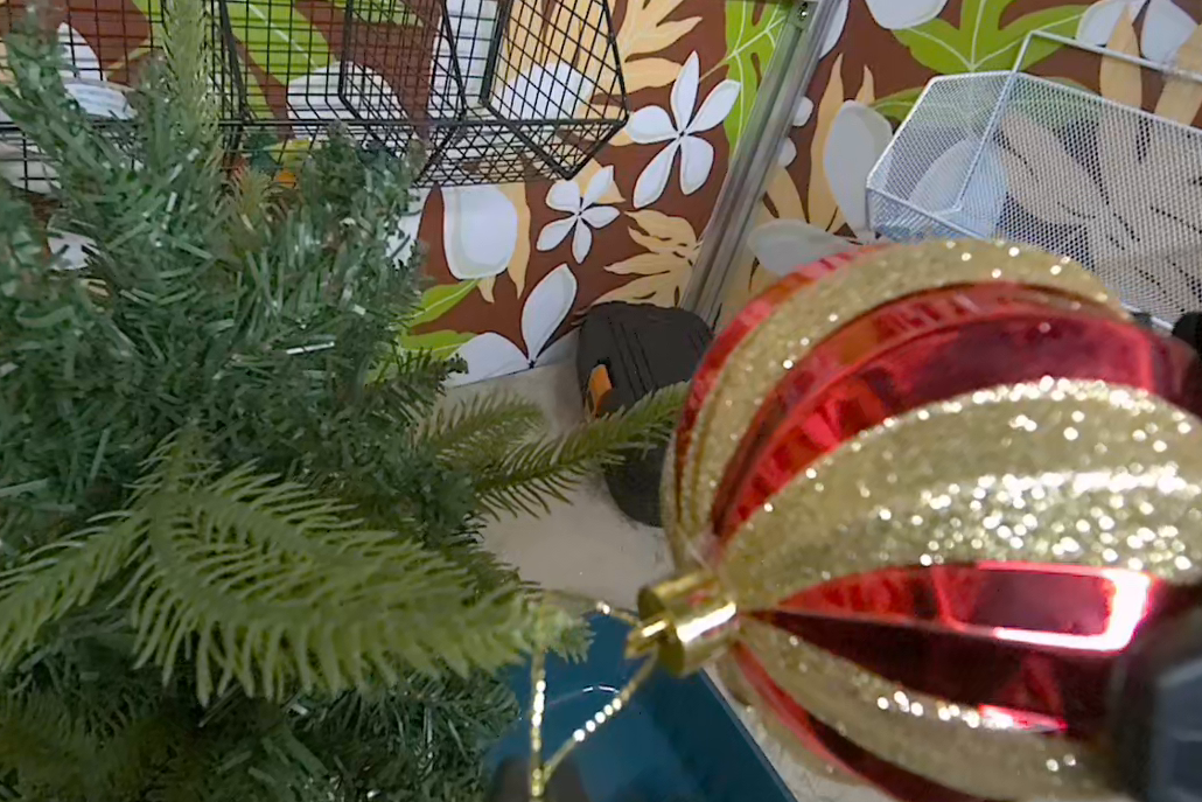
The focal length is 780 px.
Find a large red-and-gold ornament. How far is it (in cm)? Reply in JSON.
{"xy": [956, 487], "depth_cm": 8.5}
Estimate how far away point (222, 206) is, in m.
0.234
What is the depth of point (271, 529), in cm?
15.5
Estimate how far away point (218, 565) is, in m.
0.149
